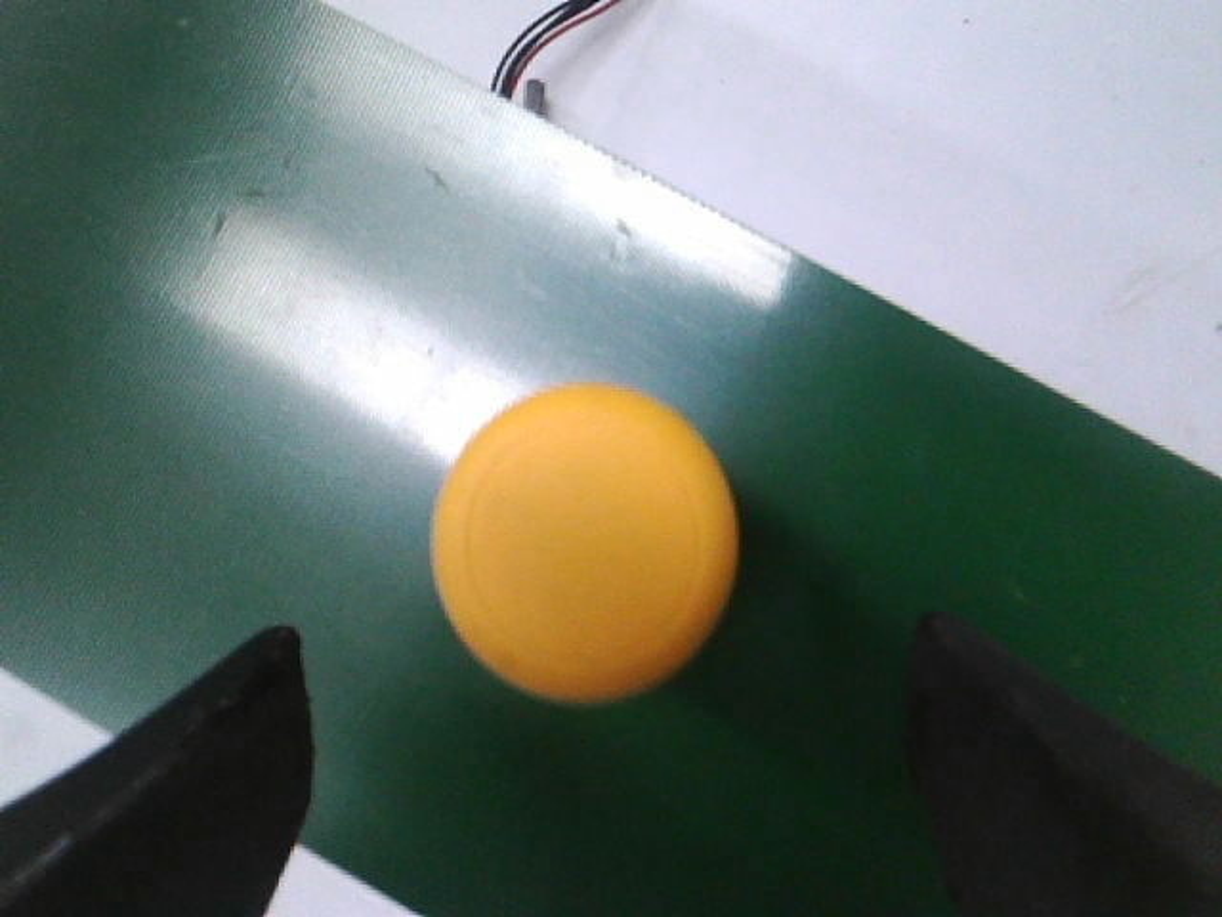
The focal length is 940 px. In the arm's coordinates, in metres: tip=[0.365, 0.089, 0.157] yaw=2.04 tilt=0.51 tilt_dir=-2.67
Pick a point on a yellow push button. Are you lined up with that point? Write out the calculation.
Yellow push button: pixel (587, 526)
Going straight down, the gripper lands at: (628, 694)
Gap right in the image ≈ -0.005 m
Gap up in the image ≈ 0.021 m
Image right, in the arm's axes = (cos(yaw), sin(yaw)) = (cos(2.04), sin(2.04)) = (-0.452, 0.892)
Image up, in the arm's axes = (-sin(yaw), cos(yaw)) = (-0.892, -0.452)
Move = gap right · image right + gap up · image up = -0.005 · (-0.452, 0.892) + 0.021 · (-0.892, -0.452) = (-0.016, -0.014) m
Target = tip + move = (0.365, 0.089) + (-0.016, -0.014) = (0.349, 0.075) m
Length of the move = √((-0.016)² + (-0.014)²) = 0.021 m
Lined up (within 0.02 m)? 0.021 ≥ 0.02, so no
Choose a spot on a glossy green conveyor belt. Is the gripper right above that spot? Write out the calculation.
Glossy green conveyor belt: pixel (291, 253)
Going straight down, the gripper lands at: (628, 694)
Gap right in the image ≈ -0.068 m
Gap up in the image ≈ 0.081 m
Image right, in the arm's axes = (cos(yaw), sin(yaw)) = (cos(2.04), sin(2.04)) = (-0.452, 0.892)
Image up, in the arm's axes = (-sin(yaw), cos(yaw)) = (-0.892, -0.452)
Move = gap right · image right + gap up · image up = -0.068 · (-0.452, 0.892) + 0.081 · (-0.892, -0.452) = (-0.042, -0.097) m
Target = tip + move = (0.365, 0.089) + (-0.042, -0.097) = (0.323, -0.008) m
Length of the move = √((-0.042)² + (-0.097)²) = 0.106 m
Lined up (within 0.02 m)? 0.106 ≥ 0.02, so no
